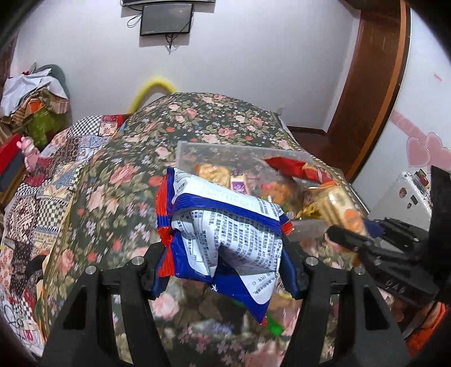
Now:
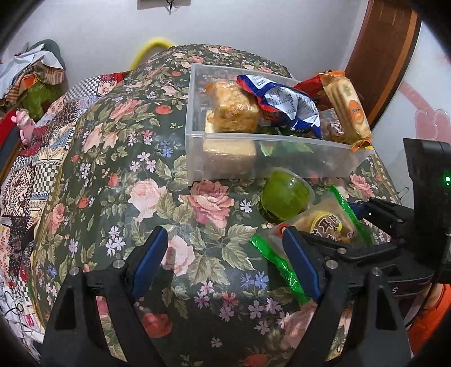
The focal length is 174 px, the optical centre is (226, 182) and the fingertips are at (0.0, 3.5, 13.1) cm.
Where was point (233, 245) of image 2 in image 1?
[208, 302]
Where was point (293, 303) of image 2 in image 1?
[252, 345]
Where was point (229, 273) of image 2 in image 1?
[204, 321]
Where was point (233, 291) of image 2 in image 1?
[206, 333]
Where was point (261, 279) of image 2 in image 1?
[228, 327]
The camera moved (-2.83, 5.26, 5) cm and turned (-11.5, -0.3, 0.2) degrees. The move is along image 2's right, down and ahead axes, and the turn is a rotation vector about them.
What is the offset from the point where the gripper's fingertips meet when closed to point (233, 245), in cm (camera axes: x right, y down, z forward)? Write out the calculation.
In image 1: (208, 302)
Lens distortion: too large to triangulate
Depth by eye ≈ 15.7 cm
Right of the camera ≈ 0.7 cm
Down from the camera ≈ 5.9 cm
Offset = (right, down, depth) - fingertips = (0.7, 5.9, 15.7) - (0.0, 3.5, 13.1) = (0.7, 2.4, 2.6) cm
If I closed now, would that point be between the fingertips? no
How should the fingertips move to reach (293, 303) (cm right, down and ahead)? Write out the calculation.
In image 1: (252, 345)
Lens distortion: too large to triangulate
Depth by eye ≈ 12.1 cm
Right of the camera ≈ 6.1 cm
Down from the camera ≈ 10.9 cm
Offset = (right, down, depth) - fingertips = (6.1, 10.9, 12.1) - (0.0, 3.5, 13.1) = (6.1, 7.4, -1.0) cm
If I closed now, would that point be between the fingertips? no
